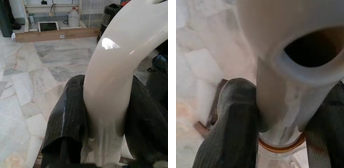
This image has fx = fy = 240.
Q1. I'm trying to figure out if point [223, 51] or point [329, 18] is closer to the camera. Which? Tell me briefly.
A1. The closer one is point [329, 18].

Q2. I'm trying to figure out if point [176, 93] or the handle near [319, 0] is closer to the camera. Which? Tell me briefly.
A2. The closer one is the handle near [319, 0].

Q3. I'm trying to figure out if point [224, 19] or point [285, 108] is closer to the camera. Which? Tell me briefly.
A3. The closer one is point [285, 108].

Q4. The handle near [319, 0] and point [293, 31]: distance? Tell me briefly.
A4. ~1.1 centimetres

